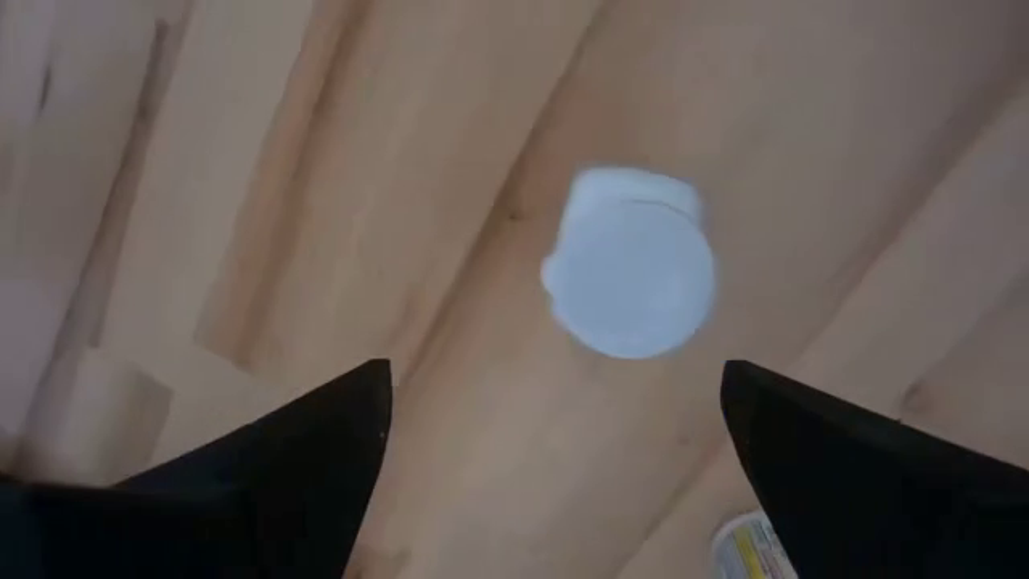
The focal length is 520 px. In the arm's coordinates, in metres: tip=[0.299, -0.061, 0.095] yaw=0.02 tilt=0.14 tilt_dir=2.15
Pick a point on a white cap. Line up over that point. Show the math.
White cap: at (631, 264)
Spot straight below the gripper: (565, 347)
Offset right in the picture ≈ 0.015 m
Offset up in the picture ≈ 0.022 m
Picture right, in the arm's axes = (cos(yaw), sin(yaw)) = (cos(0.02), sin(0.02)) = (1.000, 0.020)
Picture up, in the arm's axes = (-sin(yaw), cos(yaw)) = (-0.020, 1.000)
Move = offset right × picture right + offset up × picture up = 0.015 × (1.000, 0.020) + 0.022 × (-0.020, 1.000) = (0.015, 0.022) m
New position = tip + move = (0.299, -0.061) + (0.015, 0.022) = (0.314, -0.039) m
Length of the move = √(0.015² + 0.022²) = 0.027 m
Already lined up (within 0.02 m)? 0.027 ≥ 0.02, so no
